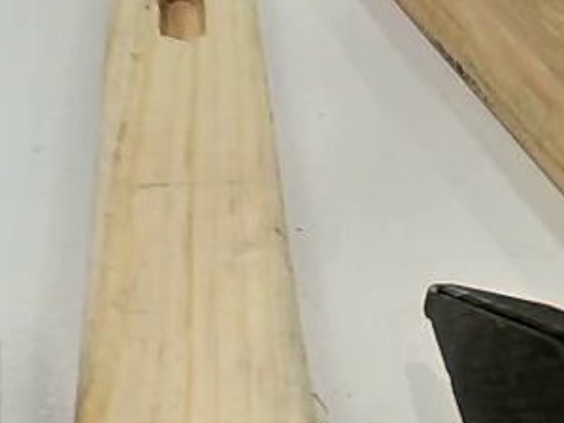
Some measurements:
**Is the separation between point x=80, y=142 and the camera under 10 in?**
yes

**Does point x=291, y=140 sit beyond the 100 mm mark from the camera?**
yes

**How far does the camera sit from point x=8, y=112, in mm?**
approximately 137 mm

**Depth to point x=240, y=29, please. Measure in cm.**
approximately 13 cm

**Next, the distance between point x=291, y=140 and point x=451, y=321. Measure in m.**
approximately 0.07 m

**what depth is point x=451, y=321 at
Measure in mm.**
approximately 93 mm

